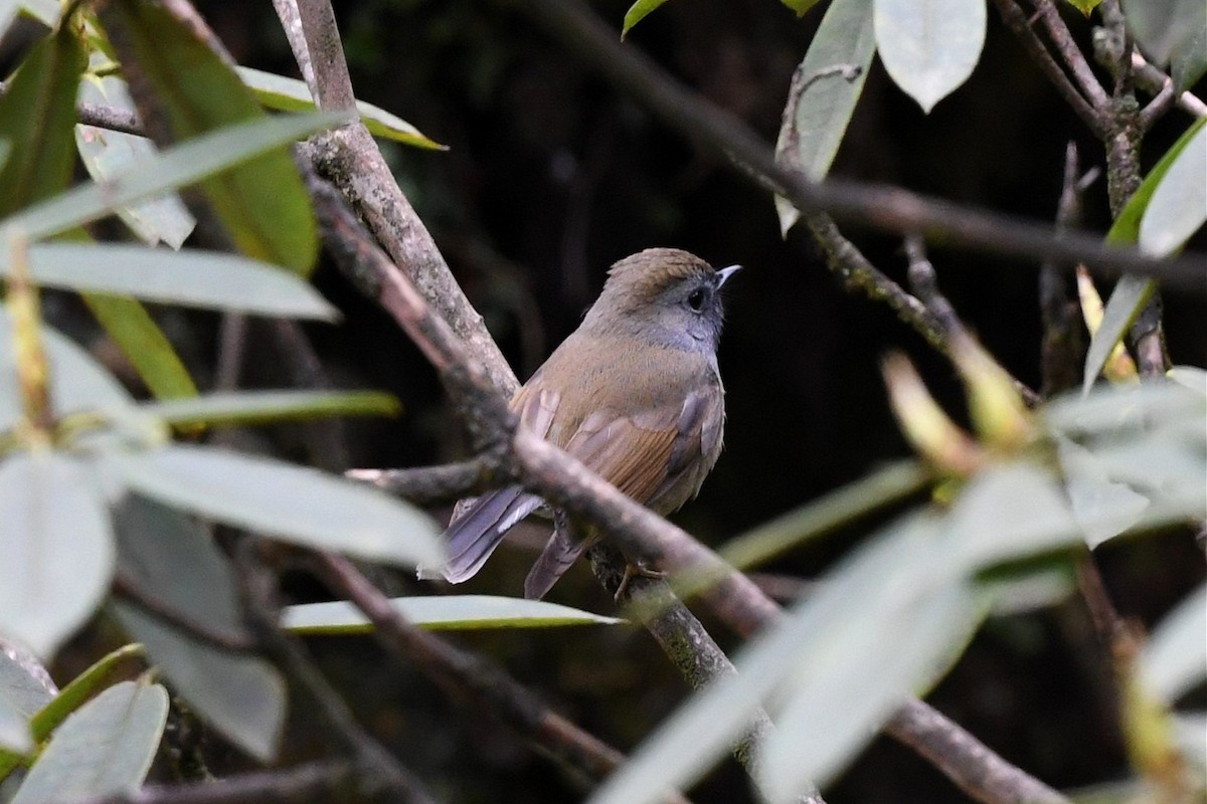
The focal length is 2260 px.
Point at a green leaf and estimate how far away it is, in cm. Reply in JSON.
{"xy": [441, 614], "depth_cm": 63.8}
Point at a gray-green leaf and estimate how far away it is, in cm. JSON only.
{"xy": [282, 503], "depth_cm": 47.5}
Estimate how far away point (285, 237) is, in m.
0.56
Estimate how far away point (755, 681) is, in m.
0.47
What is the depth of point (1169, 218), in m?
0.58
